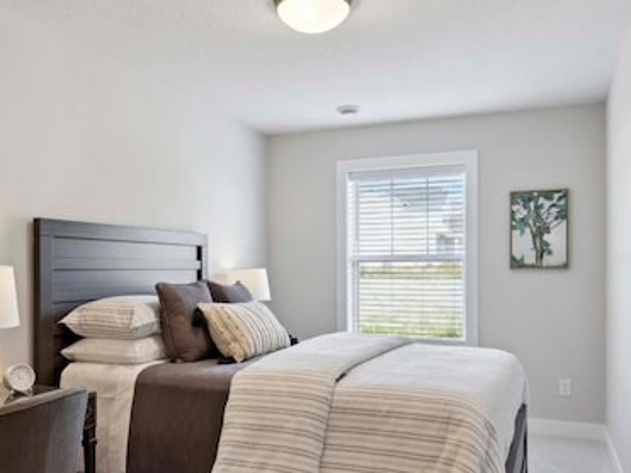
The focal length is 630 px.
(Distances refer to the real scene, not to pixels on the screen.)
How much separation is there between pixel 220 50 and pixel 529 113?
2.57m

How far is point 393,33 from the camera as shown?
11.1ft

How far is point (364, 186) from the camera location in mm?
5505

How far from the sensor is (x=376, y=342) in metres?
3.51

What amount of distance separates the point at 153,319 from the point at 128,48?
4.97 ft

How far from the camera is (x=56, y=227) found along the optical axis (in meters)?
3.07

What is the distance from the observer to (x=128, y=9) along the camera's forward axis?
298 centimetres

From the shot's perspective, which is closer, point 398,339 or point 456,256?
point 398,339

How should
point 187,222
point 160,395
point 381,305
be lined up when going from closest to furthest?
point 160,395, point 187,222, point 381,305

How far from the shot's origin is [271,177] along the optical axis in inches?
226

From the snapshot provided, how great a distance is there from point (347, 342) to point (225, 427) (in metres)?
1.06

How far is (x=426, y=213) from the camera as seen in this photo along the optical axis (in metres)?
5.31

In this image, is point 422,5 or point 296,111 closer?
point 422,5

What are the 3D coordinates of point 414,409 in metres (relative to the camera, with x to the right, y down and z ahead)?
(0.36, 0.64, 2.35)

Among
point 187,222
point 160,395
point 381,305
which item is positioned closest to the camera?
point 160,395

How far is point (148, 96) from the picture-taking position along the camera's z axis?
158 inches

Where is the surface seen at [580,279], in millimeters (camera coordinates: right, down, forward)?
(1943, 329, 4821)

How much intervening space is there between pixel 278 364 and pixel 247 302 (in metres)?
1.13

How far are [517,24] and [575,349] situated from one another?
8.43ft

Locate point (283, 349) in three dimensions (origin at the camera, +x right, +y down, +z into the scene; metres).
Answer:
(-0.18, 0.62, 3.44)

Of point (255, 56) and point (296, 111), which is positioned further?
point (296, 111)

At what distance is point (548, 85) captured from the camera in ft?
14.3

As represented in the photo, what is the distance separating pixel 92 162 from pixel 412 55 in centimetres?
191
